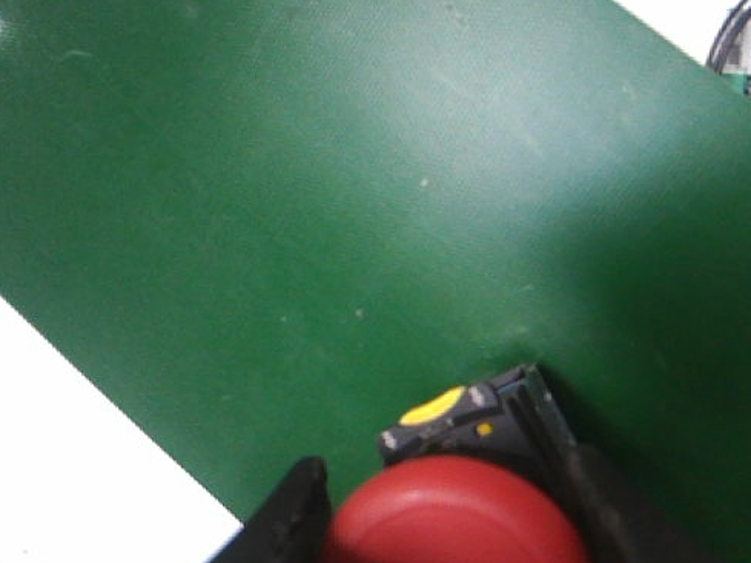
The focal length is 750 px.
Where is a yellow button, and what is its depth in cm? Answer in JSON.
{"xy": [438, 405], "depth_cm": 13.8}
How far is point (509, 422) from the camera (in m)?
0.123
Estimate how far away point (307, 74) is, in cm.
17.2
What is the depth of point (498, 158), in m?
0.162
